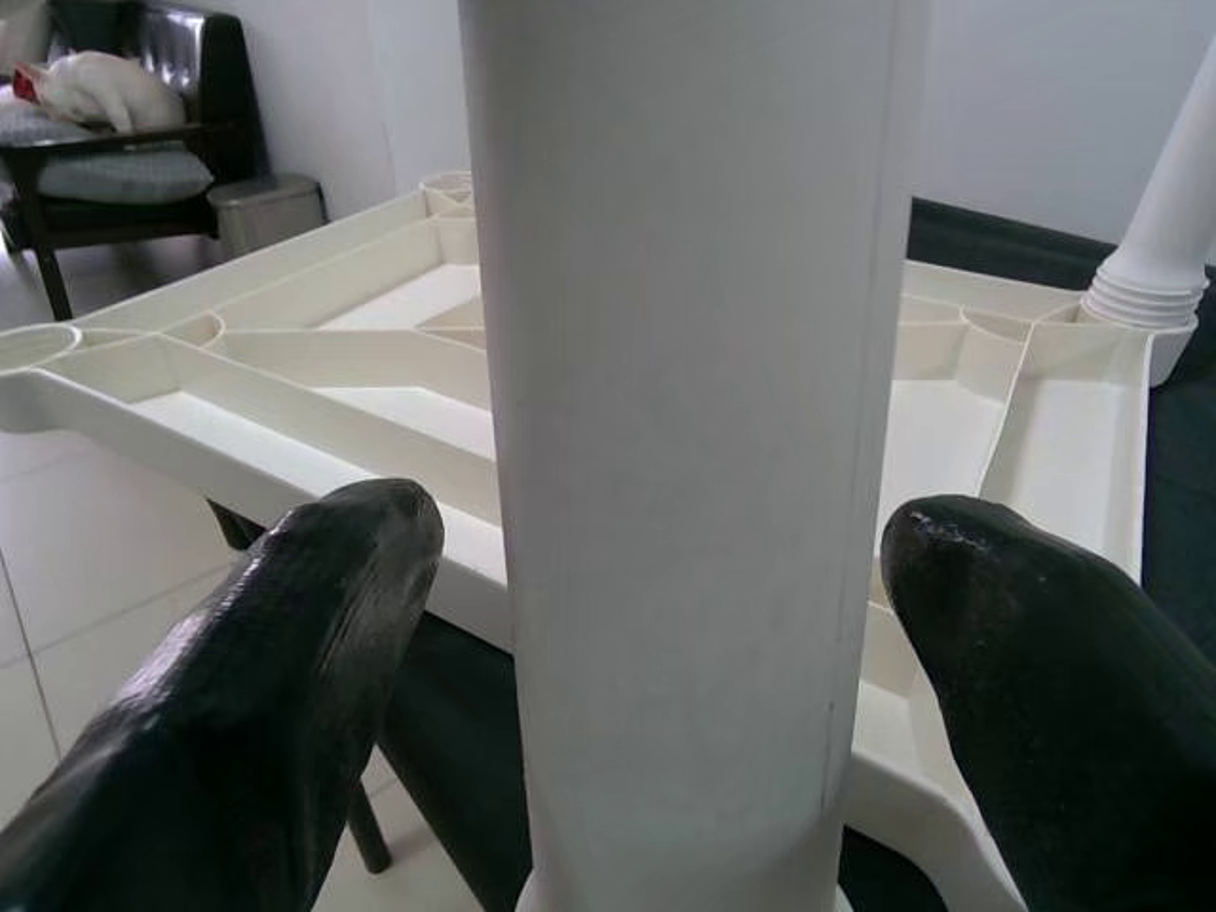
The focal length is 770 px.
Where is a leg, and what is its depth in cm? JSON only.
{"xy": [683, 436], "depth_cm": 6.9}
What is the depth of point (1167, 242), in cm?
36.6
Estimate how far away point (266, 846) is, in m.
0.059
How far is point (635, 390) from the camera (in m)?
0.068
